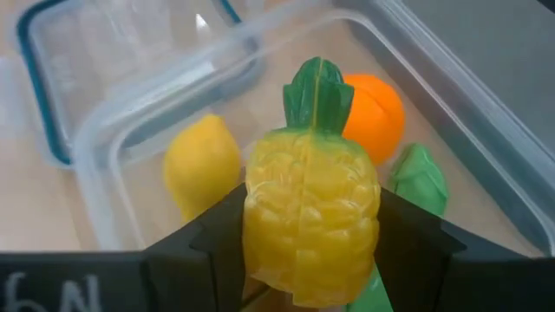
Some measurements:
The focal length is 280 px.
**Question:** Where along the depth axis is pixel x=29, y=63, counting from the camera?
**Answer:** 22.6 cm from the camera.

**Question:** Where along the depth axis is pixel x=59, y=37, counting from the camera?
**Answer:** 23.4 cm from the camera.

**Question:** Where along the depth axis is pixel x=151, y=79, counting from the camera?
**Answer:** 21.2 cm from the camera.

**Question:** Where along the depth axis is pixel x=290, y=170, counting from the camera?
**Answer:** 8.4 cm from the camera.

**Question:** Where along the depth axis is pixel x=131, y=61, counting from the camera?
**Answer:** 22.0 cm from the camera.

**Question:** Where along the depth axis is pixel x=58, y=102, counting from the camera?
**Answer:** 21.2 cm from the camera.

